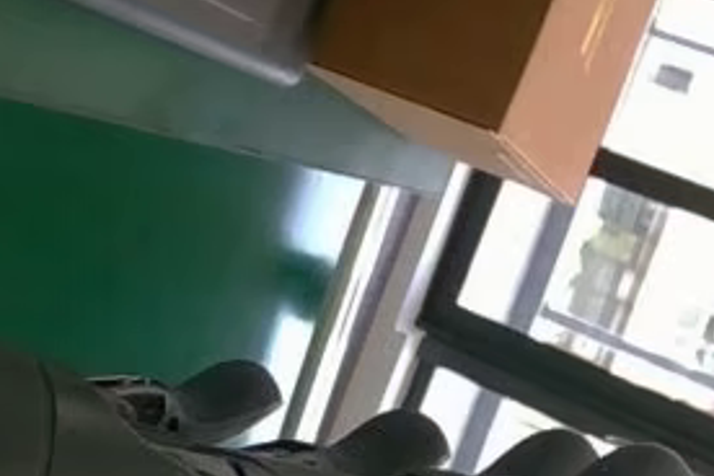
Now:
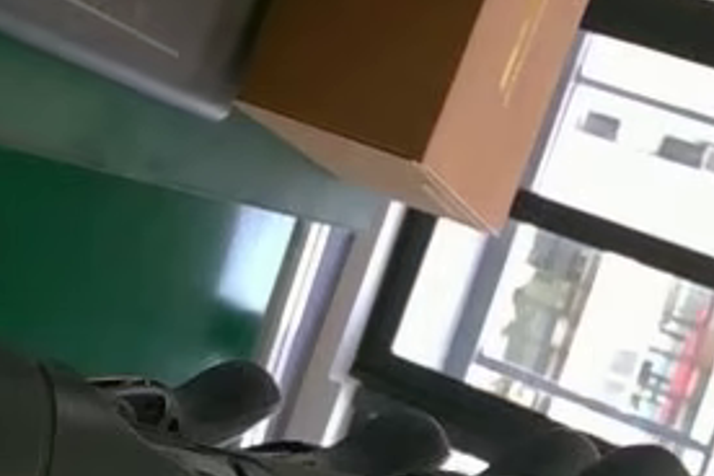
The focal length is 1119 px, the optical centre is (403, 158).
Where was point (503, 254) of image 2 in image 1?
[571, 210]
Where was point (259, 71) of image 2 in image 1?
[333, 34]
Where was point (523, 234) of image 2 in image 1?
[593, 188]
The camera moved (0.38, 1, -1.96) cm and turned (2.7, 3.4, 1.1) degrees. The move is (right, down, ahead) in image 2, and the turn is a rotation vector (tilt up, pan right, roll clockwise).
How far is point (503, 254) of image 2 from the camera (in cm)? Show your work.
Same point in image 1: (571, 210)
Lens distortion: small
Without the rotation = (571, 210) rotated by (-2.7, -3.4, -1.1) degrees = (506, 260)
Parallax in y = 260 - 254 = 6 px, too small to triangulate
Depth: about 342.3 cm
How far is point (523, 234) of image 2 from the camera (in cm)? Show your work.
Same point in image 1: (593, 188)
Lens distortion: small
Without the rotation = (593, 188) rotated by (-2.7, -3.4, -1.1) degrees = (527, 237)
Parallax in x = 527 - 523 = 4 px, too small to triangulate
Depth: about 342.1 cm
